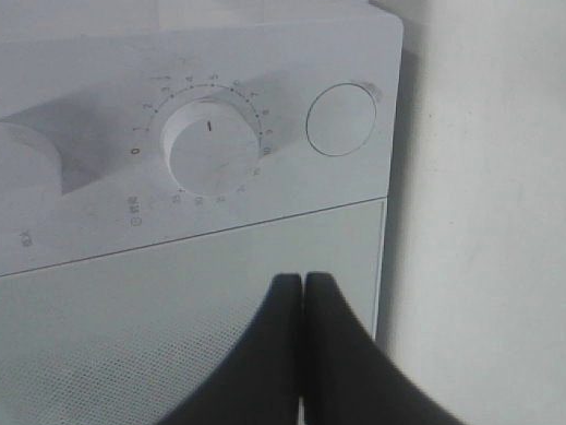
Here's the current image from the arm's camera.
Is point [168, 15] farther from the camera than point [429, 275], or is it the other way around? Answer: point [429, 275]
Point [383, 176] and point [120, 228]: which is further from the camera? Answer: point [383, 176]
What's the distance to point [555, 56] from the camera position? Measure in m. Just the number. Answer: 0.180
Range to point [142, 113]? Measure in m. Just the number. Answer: 0.214
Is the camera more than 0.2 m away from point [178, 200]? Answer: Yep.
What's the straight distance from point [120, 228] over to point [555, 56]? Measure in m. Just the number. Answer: 0.181
